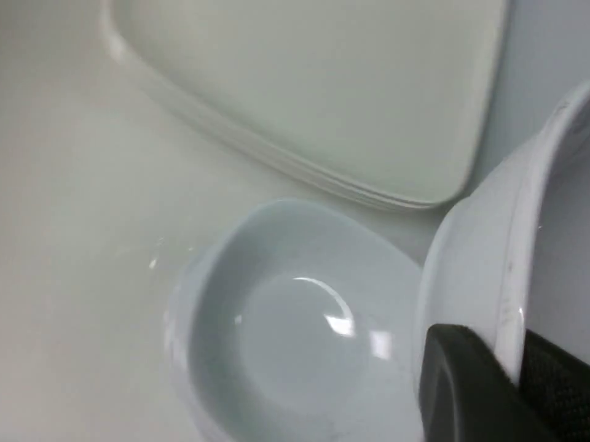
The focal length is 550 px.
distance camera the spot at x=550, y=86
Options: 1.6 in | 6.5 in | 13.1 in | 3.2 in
13.1 in
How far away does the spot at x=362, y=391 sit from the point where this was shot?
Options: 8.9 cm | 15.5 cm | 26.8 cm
26.8 cm
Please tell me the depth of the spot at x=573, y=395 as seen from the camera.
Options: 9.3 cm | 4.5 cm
9.3 cm
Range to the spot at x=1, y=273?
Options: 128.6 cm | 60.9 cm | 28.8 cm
28.8 cm
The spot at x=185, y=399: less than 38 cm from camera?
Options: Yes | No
Yes
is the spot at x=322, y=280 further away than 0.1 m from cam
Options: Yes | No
Yes
